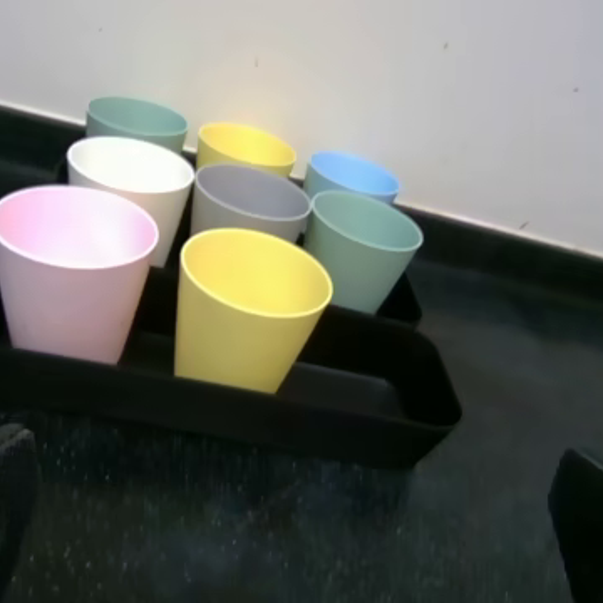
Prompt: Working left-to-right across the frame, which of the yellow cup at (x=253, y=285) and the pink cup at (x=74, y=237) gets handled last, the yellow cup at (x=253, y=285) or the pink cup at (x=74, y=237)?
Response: the yellow cup

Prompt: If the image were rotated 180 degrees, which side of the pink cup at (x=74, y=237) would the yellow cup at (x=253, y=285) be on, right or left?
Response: left

